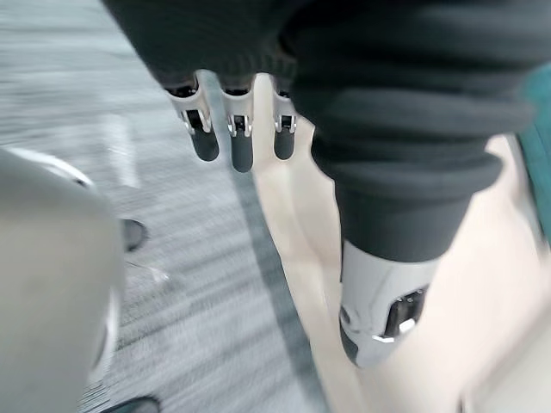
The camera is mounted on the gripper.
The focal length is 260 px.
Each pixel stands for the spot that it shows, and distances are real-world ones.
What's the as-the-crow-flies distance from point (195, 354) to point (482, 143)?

615 millimeters

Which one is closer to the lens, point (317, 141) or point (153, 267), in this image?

point (317, 141)

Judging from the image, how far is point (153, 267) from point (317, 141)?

561 millimeters

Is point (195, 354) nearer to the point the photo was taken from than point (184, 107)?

no

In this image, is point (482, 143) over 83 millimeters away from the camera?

no

